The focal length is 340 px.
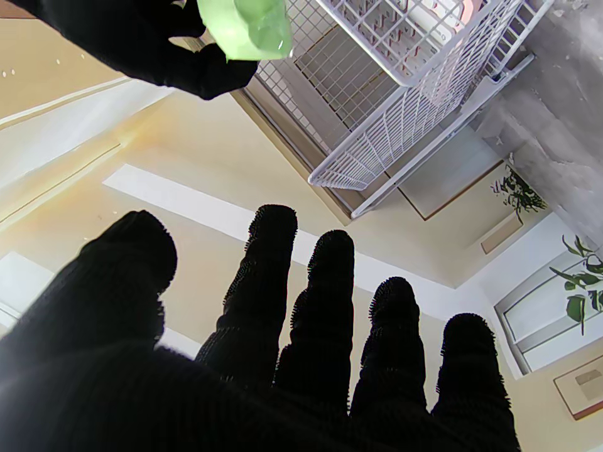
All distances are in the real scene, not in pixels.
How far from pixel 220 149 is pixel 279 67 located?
0.568 ft

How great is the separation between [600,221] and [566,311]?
8.13 inches

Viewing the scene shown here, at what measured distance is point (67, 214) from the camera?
0.676 meters

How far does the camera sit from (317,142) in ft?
1.832

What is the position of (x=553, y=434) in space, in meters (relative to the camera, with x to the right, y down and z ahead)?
(0.370, 0.305, 0.484)

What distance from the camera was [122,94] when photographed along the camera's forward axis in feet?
2.227

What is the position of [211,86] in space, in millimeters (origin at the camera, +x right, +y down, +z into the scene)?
(-68, -106, 265)

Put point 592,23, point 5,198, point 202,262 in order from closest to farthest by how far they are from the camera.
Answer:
point 592,23 < point 202,262 < point 5,198

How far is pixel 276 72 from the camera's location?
59.3 cm

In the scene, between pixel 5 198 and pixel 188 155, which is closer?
pixel 188 155

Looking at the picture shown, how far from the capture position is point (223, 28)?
215mm

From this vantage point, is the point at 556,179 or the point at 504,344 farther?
the point at 504,344

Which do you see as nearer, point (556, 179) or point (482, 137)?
point (556, 179)

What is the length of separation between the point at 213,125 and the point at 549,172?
1.676 ft

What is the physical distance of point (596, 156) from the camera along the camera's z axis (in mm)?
269

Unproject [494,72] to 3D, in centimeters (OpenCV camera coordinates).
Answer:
(14.0, -11.1, 24.7)

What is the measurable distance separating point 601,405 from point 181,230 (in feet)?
2.292

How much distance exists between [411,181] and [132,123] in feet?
1.726

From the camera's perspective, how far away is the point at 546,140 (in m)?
0.322

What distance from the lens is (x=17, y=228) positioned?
703mm

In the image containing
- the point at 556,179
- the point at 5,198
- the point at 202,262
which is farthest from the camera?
the point at 5,198

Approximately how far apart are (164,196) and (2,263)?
38.8 centimetres

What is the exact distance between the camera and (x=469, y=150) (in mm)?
499
